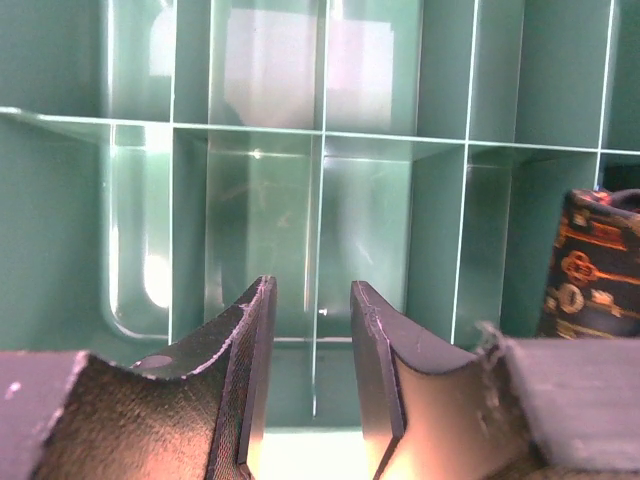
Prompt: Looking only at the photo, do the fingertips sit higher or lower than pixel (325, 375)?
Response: Higher

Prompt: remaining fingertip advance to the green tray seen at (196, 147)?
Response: Approximately 3 inches

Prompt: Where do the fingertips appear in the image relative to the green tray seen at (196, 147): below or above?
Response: Below

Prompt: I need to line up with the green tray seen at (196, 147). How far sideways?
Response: 2 inches to the left

